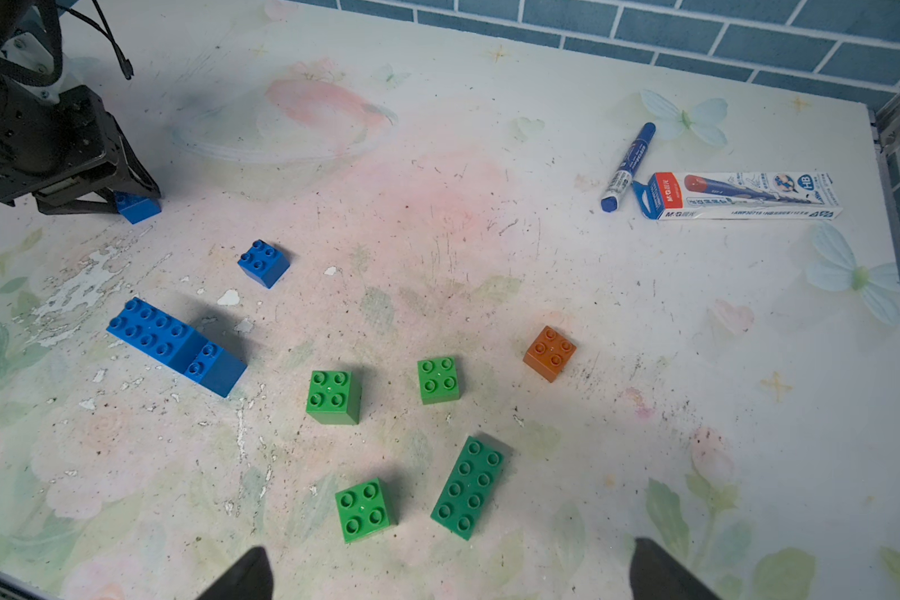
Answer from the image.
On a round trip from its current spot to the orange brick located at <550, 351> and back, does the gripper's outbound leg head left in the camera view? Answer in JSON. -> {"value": "no"}
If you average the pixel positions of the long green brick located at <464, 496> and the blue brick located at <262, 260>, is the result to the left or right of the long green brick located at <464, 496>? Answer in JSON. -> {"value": "left"}
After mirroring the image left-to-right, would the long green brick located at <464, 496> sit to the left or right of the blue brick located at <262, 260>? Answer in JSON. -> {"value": "left"}
